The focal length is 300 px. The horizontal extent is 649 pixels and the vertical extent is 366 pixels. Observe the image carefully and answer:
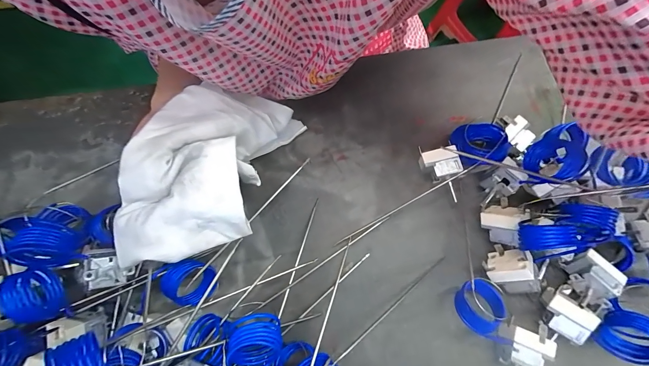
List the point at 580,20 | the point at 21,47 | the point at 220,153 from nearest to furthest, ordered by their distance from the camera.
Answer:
the point at 580,20
the point at 220,153
the point at 21,47

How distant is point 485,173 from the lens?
334 millimetres

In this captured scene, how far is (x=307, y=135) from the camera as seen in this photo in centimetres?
35.0

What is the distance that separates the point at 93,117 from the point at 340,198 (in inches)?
12.58

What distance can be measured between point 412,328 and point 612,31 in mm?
267

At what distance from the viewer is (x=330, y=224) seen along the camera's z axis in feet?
1.04

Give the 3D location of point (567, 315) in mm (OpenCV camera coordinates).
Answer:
(215, 116, 264)

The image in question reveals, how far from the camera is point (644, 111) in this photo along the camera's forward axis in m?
0.20

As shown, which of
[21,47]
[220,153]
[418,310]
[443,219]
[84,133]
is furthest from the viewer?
[21,47]

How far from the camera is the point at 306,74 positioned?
28.7 cm

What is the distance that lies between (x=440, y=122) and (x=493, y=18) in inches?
38.72

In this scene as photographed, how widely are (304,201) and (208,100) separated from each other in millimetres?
141

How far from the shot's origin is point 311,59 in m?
0.28

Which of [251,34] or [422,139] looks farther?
[422,139]

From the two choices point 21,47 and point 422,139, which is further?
point 21,47

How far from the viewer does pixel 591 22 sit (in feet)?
0.56

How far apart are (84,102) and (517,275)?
52.0cm

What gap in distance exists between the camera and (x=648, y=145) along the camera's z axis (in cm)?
17.2

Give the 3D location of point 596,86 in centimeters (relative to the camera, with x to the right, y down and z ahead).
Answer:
(20.7, -7.3, 22.7)

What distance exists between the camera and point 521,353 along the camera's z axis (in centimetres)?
26.0

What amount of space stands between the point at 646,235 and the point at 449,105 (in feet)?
0.75

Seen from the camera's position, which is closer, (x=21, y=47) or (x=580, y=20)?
(x=580, y=20)

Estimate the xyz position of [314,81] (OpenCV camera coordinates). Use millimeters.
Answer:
(-10, -95, 280)
